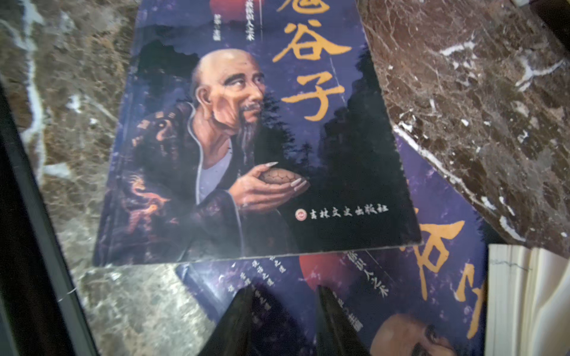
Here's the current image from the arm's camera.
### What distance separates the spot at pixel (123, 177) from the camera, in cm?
around 9.9cm

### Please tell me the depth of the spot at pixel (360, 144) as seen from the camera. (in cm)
around 10.4cm

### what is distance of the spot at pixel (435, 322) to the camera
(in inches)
around 4.1in

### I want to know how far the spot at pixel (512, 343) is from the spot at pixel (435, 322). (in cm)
around 2.9cm

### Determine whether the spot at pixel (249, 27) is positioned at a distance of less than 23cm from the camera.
yes

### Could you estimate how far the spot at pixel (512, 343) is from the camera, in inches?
around 3.6in

